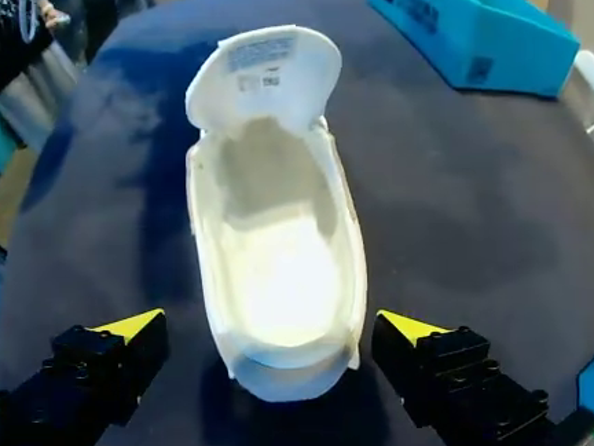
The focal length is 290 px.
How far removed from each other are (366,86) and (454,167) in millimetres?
157

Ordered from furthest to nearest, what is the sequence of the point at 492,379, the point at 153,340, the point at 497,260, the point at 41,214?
the point at 41,214, the point at 497,260, the point at 153,340, the point at 492,379

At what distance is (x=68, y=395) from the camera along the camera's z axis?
0.144 ft

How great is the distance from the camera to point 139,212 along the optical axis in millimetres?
259

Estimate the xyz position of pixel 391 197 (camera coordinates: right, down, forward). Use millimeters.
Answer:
(89, -23, 261)

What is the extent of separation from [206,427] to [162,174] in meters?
0.25

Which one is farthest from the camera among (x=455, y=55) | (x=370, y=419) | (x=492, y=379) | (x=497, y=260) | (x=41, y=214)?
(x=455, y=55)

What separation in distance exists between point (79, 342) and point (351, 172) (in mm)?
257

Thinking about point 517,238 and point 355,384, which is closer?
point 355,384

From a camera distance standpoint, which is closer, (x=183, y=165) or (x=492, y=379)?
(x=492, y=379)

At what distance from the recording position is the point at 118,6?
130.6cm

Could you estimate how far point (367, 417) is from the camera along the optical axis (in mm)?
175

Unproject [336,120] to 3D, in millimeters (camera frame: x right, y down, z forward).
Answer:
(46, -115, 310)

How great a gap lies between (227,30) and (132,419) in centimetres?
59.4

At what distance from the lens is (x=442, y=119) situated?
12.35 inches

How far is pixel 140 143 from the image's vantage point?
305 millimetres

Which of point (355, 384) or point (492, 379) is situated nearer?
point (492, 379)

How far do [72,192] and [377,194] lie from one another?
34.9 centimetres

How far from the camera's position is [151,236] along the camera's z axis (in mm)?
246

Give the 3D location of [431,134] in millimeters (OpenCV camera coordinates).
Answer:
(158, -101, 301)

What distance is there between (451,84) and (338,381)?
40.4 cm

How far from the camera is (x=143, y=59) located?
1.364 ft

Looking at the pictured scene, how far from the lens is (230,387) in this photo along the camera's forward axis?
0.19 metres
